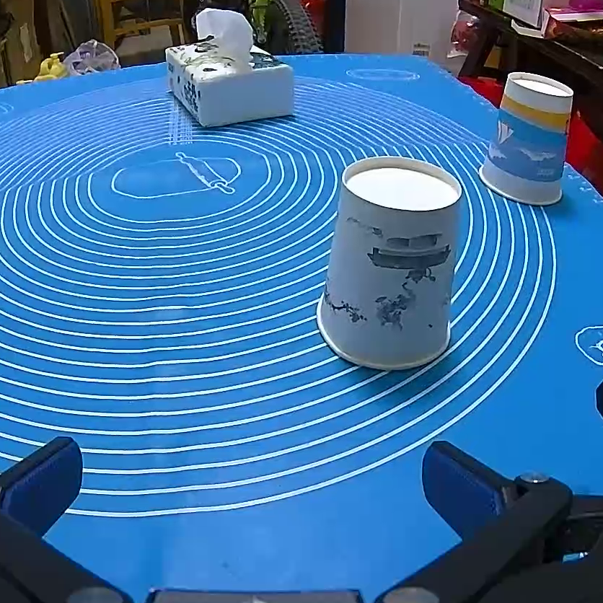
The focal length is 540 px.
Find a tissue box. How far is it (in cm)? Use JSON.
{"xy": [220, 94], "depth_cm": 43.9}
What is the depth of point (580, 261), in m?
0.302
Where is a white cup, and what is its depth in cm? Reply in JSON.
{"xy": [384, 305], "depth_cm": 22.3}
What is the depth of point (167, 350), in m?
0.255
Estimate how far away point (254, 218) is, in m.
0.342
